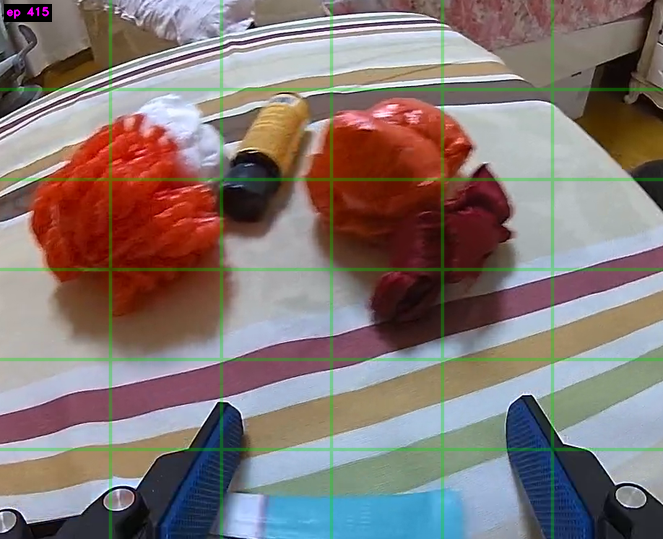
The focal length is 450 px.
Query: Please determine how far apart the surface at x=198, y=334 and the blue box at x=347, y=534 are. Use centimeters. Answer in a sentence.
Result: That's roughly 7.9 cm.
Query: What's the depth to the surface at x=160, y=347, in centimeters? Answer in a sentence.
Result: The camera is 13.8 cm from the surface at x=160, y=347.
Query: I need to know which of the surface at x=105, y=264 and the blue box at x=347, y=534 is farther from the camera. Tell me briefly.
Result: The surface at x=105, y=264, I'd say.
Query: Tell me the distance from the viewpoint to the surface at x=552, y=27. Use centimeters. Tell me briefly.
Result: Roughly 88.5 cm from the viewpoint.
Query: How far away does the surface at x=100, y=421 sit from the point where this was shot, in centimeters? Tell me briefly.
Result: Somewhere near 12.1 cm.
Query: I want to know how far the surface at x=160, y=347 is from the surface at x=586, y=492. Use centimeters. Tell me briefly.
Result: About 12.8 cm, straight-line.
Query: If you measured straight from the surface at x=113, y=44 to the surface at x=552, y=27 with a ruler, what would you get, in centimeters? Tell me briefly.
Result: Estimated: 151.6 cm.
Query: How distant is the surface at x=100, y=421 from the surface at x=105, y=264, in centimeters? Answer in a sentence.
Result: I'd say 5.2 cm.
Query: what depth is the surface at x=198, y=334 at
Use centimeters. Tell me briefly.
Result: Estimated at 14.0 cm.
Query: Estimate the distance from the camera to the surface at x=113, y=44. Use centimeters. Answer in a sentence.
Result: Its depth is about 141.9 cm.
